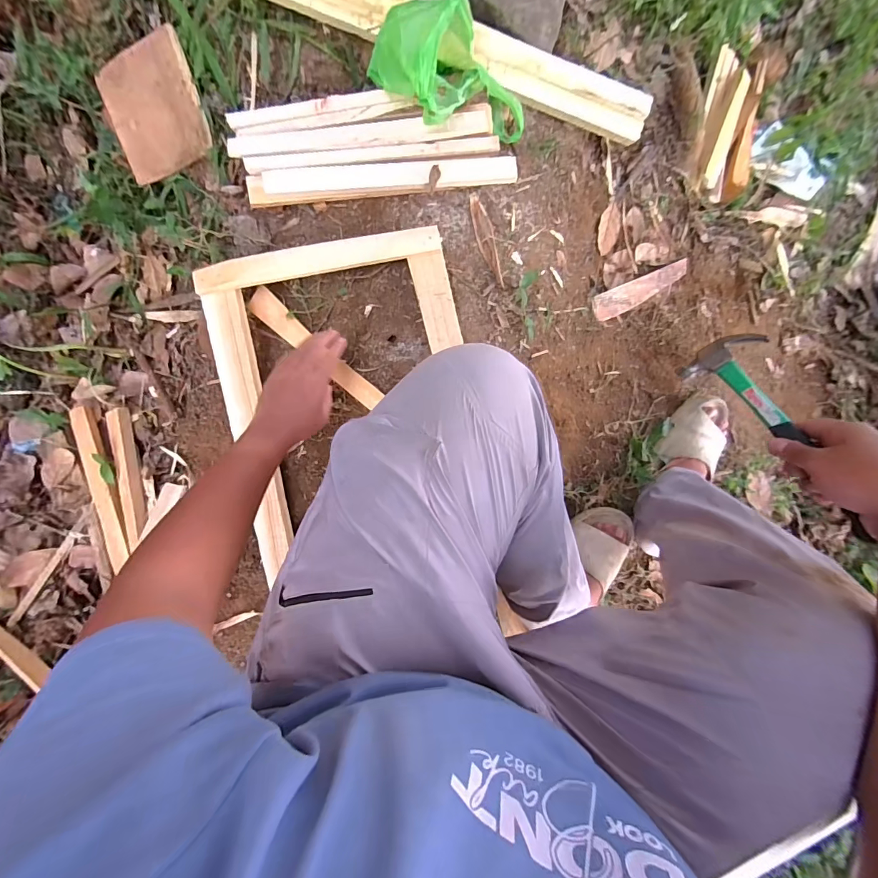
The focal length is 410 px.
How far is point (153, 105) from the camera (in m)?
0.707
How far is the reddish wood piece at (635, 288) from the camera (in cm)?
88.5
